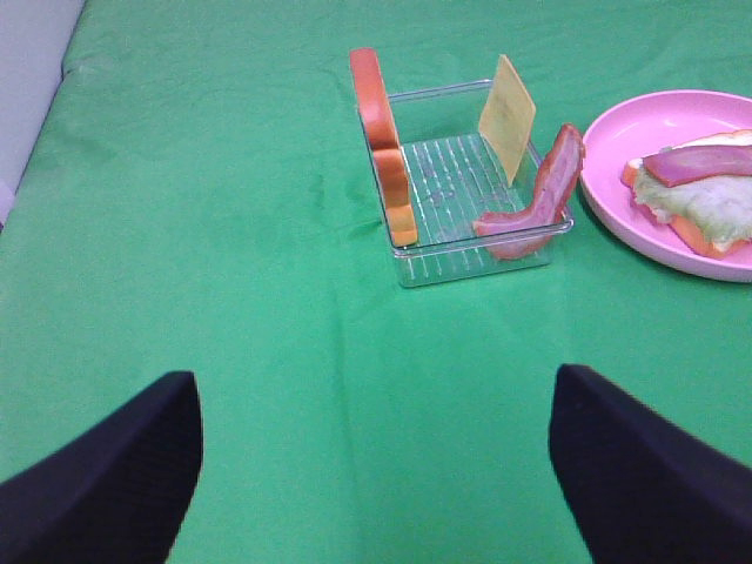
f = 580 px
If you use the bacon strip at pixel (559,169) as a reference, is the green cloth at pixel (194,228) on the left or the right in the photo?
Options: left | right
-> left
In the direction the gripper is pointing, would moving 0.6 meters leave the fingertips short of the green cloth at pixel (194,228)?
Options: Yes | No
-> No
